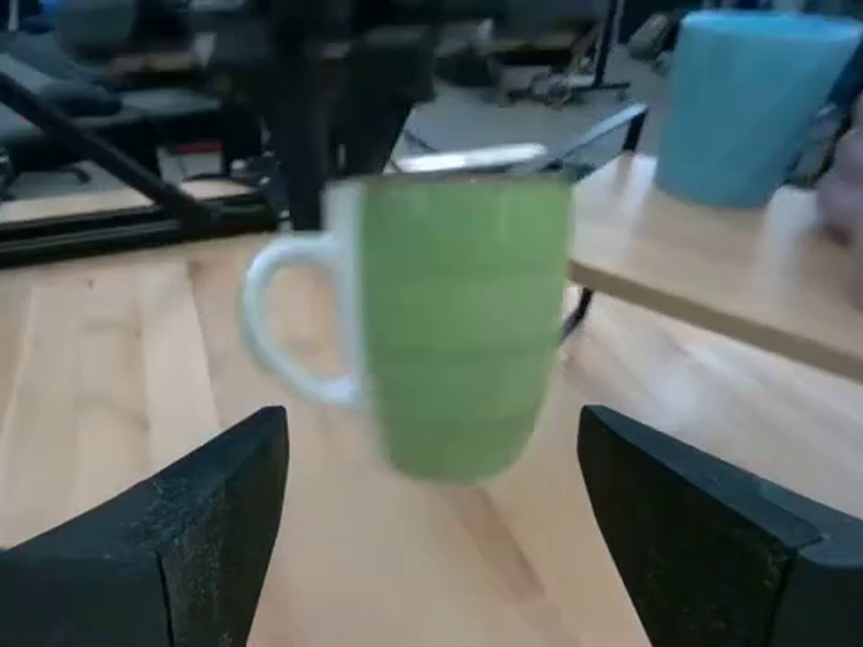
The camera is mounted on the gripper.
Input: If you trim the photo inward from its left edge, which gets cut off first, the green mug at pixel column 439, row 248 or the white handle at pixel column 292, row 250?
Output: The white handle
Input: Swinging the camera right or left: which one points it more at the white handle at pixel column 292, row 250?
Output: Left
